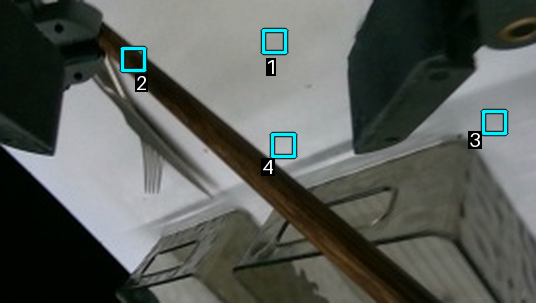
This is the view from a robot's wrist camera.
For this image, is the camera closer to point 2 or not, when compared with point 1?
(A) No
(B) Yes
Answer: B
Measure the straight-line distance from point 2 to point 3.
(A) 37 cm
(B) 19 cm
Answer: B
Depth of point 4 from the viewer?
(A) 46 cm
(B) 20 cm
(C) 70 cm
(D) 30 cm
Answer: D
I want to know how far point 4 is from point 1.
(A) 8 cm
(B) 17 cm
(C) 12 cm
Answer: A
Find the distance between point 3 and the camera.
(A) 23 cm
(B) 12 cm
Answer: A
